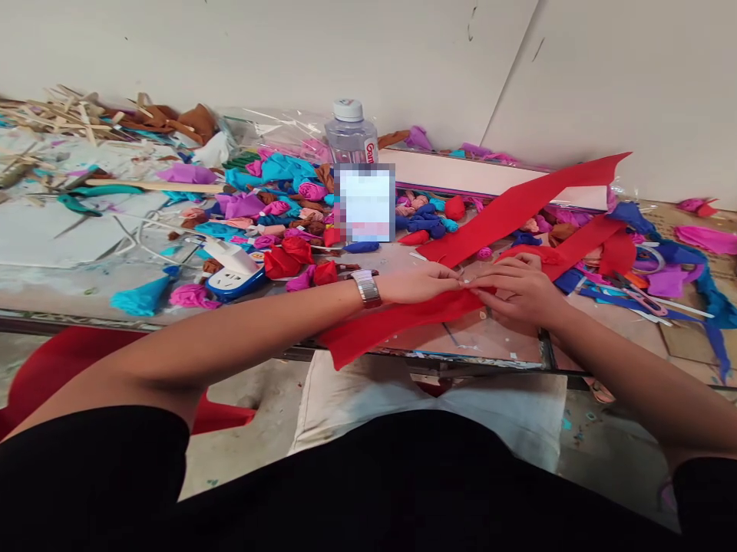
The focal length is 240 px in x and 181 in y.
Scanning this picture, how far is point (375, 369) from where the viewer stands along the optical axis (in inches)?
20.11

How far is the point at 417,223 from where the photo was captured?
16.39 inches

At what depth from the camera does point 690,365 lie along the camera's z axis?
26.9 centimetres

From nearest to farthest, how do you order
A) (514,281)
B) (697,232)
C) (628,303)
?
(514,281) → (628,303) → (697,232)

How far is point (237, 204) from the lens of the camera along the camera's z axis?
17.94 inches

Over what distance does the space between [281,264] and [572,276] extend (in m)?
0.477

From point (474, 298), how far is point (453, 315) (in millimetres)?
47

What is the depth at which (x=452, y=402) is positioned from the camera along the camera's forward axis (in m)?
0.473

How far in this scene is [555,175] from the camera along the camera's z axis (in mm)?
393

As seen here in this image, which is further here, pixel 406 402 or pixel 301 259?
pixel 406 402

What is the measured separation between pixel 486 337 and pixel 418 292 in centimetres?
14.7

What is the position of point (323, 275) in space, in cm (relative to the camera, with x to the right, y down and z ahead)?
(-6.0, -0.1, 37.2)

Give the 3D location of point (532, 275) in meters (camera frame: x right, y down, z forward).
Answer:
(0.202, -0.001, 0.262)

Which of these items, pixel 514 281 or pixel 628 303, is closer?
pixel 514 281

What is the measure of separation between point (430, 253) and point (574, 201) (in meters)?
0.354

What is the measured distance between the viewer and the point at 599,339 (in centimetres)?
23.1

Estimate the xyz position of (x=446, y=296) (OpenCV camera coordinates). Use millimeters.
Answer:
(104, 36, 306)

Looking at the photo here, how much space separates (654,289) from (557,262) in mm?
187

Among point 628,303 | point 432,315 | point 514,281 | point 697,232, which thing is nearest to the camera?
point 514,281

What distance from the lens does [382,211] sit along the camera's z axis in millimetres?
405

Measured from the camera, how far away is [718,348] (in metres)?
0.272

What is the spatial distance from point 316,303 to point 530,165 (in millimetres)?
581

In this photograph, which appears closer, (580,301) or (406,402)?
(580,301)
